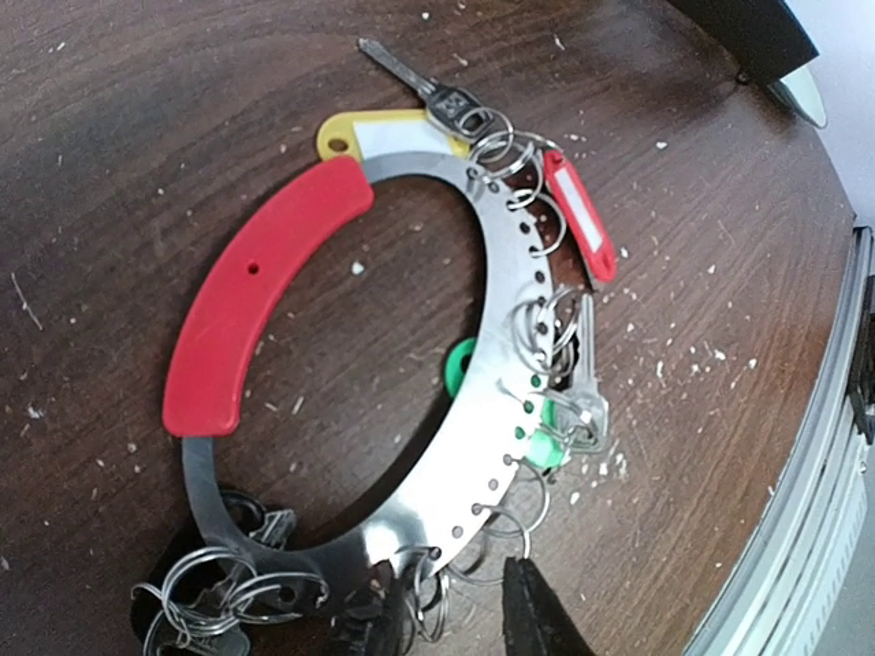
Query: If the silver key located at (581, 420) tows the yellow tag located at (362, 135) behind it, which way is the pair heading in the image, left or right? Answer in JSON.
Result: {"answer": "right"}
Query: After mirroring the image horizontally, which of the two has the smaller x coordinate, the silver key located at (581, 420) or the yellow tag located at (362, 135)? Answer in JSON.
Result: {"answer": "the silver key"}
